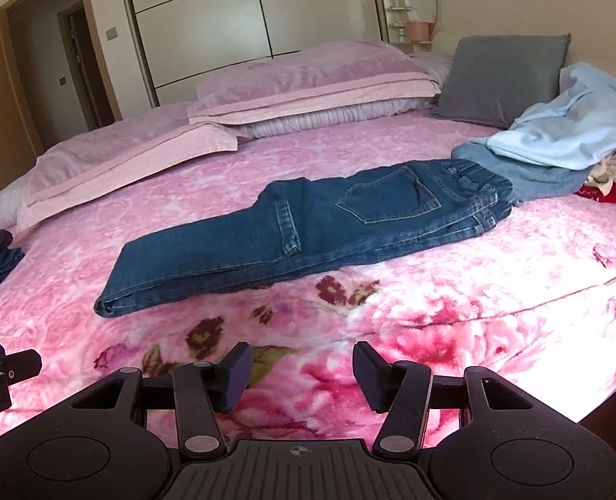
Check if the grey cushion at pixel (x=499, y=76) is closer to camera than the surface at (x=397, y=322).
No

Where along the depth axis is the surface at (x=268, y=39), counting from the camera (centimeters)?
Somewhere near 195.0 centimeters.

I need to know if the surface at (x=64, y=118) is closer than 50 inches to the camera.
No

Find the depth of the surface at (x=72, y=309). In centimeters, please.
I'd estimate 43.1 centimeters.

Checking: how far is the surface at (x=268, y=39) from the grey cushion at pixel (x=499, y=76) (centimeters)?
Estimated: 175.8 centimeters.

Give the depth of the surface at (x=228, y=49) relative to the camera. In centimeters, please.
It's 193.8 centimeters away.

